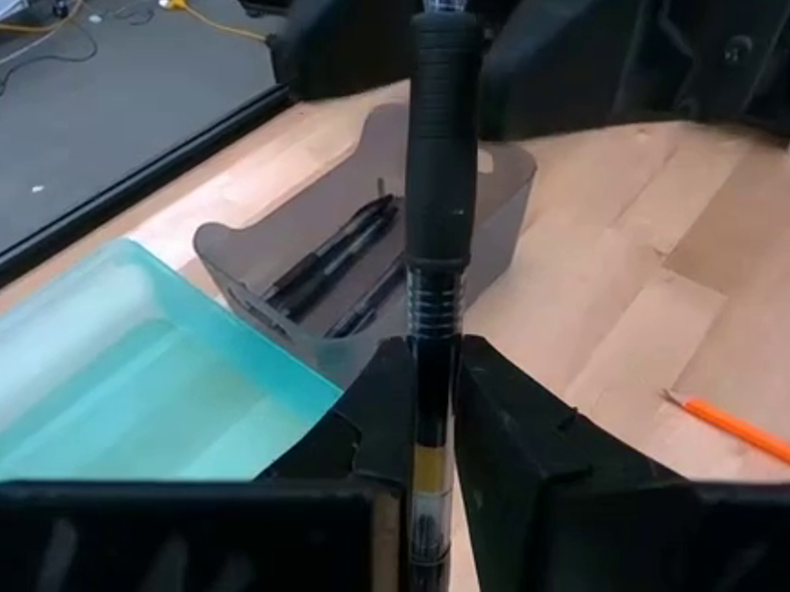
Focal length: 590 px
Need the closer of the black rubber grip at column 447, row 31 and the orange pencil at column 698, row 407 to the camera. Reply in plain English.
Of the black rubber grip at column 447, row 31 and the orange pencil at column 698, row 407, the one in front from the camera's view is the black rubber grip.
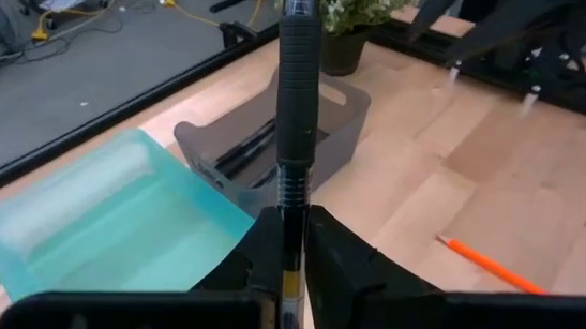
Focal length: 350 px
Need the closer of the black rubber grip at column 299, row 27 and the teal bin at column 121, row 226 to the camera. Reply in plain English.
Of the black rubber grip at column 299, row 27 and the teal bin at column 121, row 226, the one in front from the camera's view is the black rubber grip.
